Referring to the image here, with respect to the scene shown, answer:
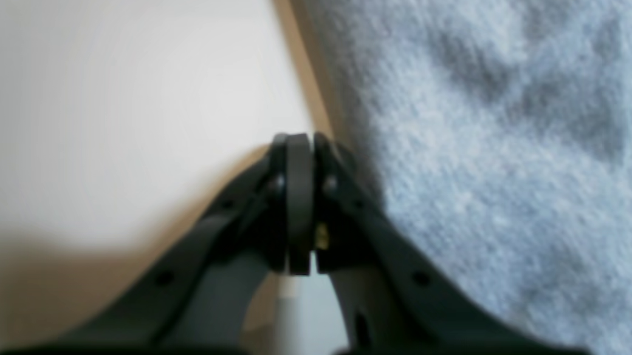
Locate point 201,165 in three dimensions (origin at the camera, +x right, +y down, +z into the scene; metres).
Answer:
(-0.040, -0.004, 0.114)

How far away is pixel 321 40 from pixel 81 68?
0.083 metres

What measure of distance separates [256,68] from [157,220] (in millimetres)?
64

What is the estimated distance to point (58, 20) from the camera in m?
0.106

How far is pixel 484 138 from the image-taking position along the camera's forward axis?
122 millimetres

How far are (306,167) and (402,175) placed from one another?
3.6cm

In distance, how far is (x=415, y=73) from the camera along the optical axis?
0.113 meters

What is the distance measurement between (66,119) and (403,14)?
0.399ft

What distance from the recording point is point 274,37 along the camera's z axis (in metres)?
0.110

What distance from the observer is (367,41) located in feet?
0.358

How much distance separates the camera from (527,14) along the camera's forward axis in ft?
0.385

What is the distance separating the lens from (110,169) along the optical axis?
0.114 metres

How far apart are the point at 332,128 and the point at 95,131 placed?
8.4 cm

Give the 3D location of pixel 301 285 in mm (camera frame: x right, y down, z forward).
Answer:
(-6, 40, 124)

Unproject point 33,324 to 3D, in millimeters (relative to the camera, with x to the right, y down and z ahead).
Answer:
(-112, 58, 124)

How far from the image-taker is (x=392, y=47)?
0.110 meters

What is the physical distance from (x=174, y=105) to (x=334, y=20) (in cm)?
6.1

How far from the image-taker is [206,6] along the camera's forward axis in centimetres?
10.7
